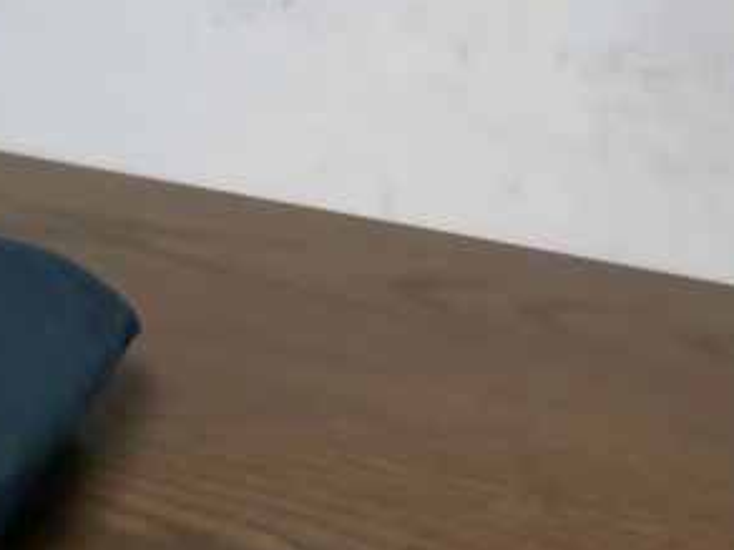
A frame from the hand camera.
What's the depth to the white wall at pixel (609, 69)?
about 54.8 centimetres
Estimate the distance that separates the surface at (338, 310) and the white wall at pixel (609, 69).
about 24.5 centimetres
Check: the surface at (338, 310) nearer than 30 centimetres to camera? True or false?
false
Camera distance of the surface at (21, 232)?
about 53.8 centimetres
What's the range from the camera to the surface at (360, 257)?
about 56.4 centimetres
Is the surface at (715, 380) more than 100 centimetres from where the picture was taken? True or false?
false
